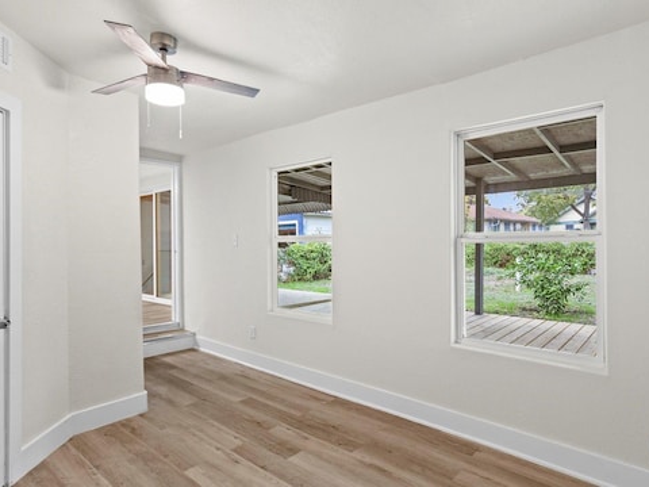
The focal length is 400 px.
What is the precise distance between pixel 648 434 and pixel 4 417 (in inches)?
133

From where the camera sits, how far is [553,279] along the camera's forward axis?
8.14 ft

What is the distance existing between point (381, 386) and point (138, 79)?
2671mm

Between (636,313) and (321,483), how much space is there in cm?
192

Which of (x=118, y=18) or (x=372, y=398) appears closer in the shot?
(x=118, y=18)

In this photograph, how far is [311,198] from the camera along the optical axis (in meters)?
3.96

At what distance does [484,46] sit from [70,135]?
271cm

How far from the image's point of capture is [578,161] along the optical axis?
235cm

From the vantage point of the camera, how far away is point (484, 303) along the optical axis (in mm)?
2782

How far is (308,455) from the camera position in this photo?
253cm

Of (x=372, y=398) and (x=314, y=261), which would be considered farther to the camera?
(x=314, y=261)

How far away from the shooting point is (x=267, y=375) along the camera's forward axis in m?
4.05

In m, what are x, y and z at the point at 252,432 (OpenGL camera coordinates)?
(-0.50, -1.32, -2.86)

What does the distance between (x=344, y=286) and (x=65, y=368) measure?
81.4 inches

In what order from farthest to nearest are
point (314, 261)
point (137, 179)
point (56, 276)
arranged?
point (314, 261) → point (137, 179) → point (56, 276)

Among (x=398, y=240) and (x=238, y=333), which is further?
(x=238, y=333)

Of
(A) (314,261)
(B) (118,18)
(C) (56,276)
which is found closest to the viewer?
(B) (118,18)

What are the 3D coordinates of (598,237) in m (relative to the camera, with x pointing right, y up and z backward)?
(1.57, 0.03, -2.25)

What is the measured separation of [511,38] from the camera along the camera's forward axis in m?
2.18

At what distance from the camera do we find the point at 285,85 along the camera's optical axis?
2.92 m

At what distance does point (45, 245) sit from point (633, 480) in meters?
3.58

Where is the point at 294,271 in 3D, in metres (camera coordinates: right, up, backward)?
(-0.30, -0.28, -4.13)

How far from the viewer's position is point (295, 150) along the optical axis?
12.6ft
